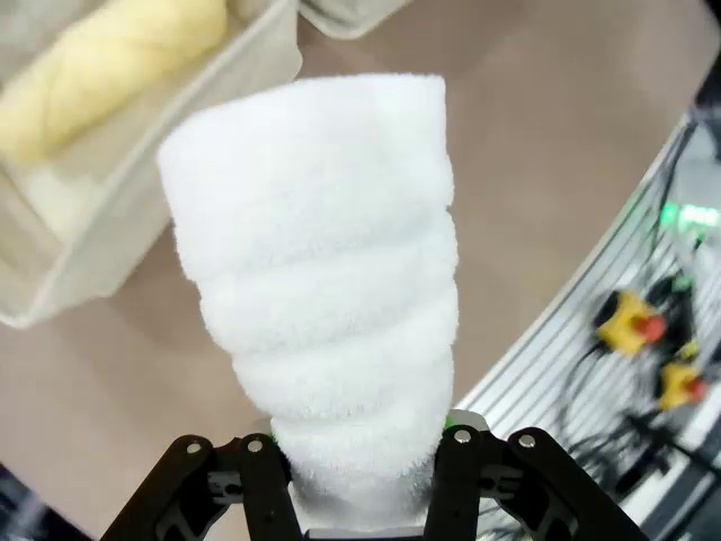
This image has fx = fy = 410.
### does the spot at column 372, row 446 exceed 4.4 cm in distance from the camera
yes

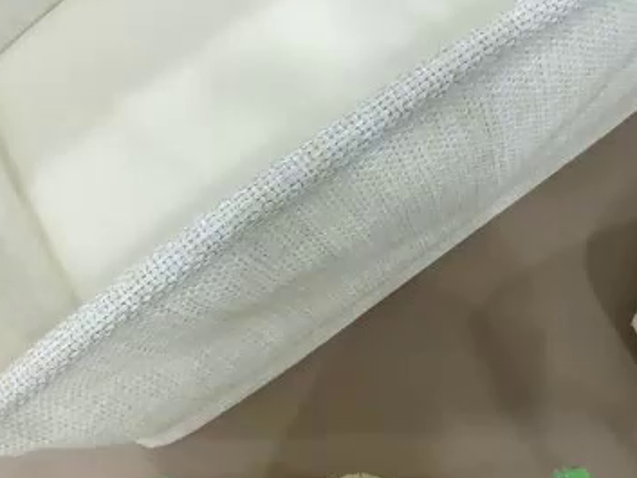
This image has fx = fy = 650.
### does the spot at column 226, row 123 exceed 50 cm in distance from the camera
no

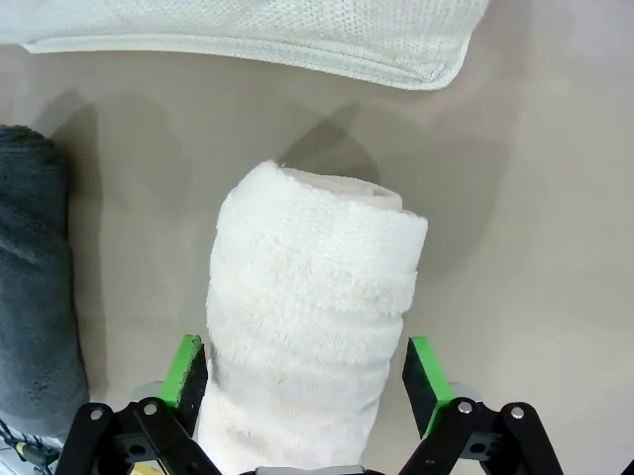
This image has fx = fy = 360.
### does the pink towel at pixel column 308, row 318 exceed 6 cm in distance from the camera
yes

